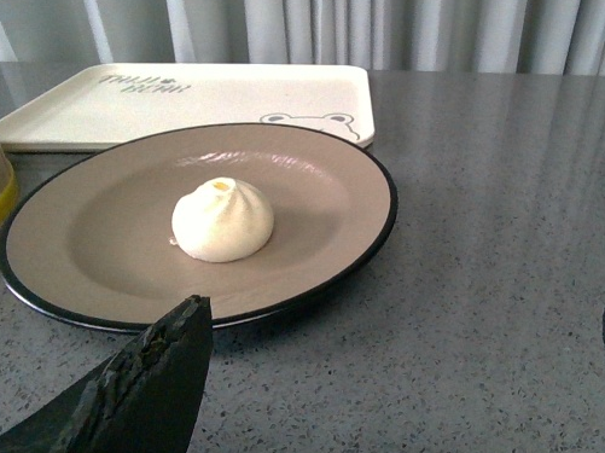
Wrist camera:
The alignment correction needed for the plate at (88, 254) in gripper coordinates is 160 mm left and 90 mm down.
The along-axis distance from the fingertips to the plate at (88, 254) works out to 142 mm.
